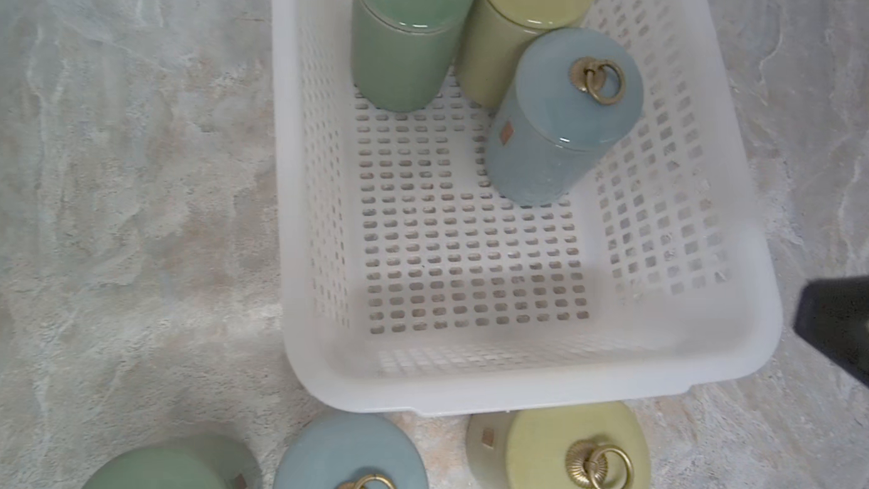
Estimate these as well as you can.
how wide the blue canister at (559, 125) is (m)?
Something like 0.072 metres.
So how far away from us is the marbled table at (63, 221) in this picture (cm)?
It's roughly 30.4 centimetres from the lens.
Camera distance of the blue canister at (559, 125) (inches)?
Its depth is about 9.9 inches.
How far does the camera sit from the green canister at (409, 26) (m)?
Maybe 0.260 metres.
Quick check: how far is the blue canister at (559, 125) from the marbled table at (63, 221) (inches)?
About 13.5 inches.
